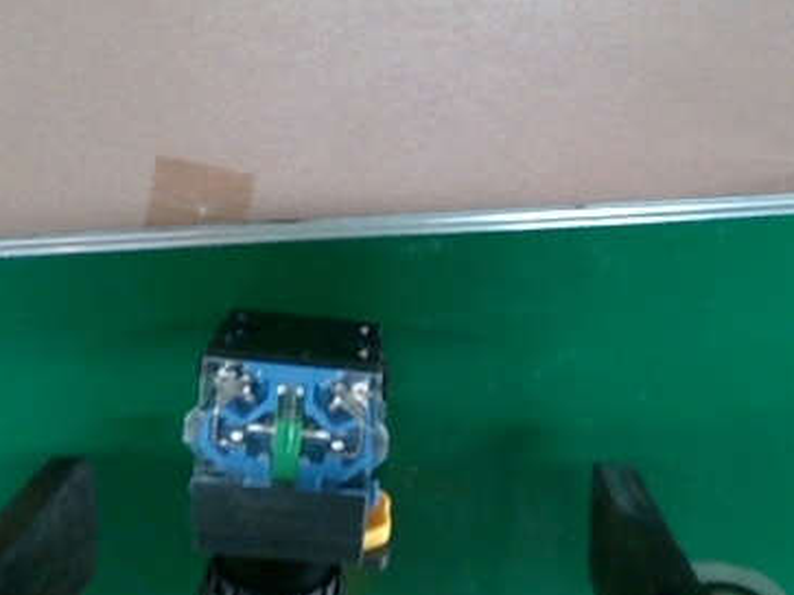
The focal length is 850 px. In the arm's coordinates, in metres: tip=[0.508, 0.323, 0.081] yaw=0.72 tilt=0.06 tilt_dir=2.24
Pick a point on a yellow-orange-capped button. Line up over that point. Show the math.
Yellow-orange-capped button: pixel (278, 491)
Going straight down, the gripper lands at: (350, 484)
Gap right in the picture ≈ -0.011 m
Gap up in the picture ≈ 0.011 m
Picture right, in the arm's axes = (cos(yaw), sin(yaw)) = (cos(0.72), sin(0.72)) = (0.752, 0.659)
Picture up, in the arm's axes = (-sin(yaw), cos(yaw)) = (-0.659, 0.752)
Move = gap right × picture right + gap up × picture up = -0.011 × (0.752, 0.659) + 0.011 × (-0.659, 0.752) = (-0.016, 0.001) m
Target = tip + move = (0.508, 0.323) + (-0.016, 0.001) = (0.492, 0.324) m
Length of the move = √((-0.016)² + 0.001²) = 0.016 m
Lined up already (within 0.02 m)? 0.016 < 0.02, so yes
